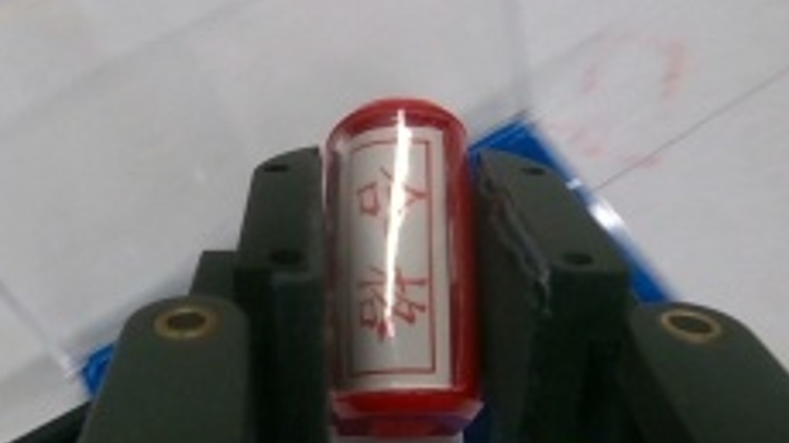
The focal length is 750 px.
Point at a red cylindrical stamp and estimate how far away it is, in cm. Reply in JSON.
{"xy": [399, 187], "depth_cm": 10.7}
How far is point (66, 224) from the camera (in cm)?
21.8
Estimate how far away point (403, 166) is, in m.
0.108
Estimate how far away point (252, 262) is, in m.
0.085
